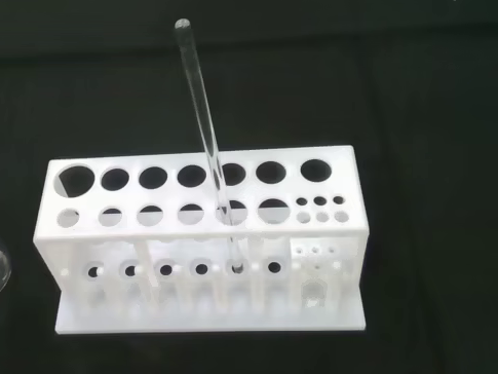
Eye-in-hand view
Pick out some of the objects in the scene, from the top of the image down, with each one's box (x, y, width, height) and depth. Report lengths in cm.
glass stirring rod: [175, 18, 68, 255]; 32.6 cm
white test tube rack: [34, 146, 335, 188]; 51.9 cm

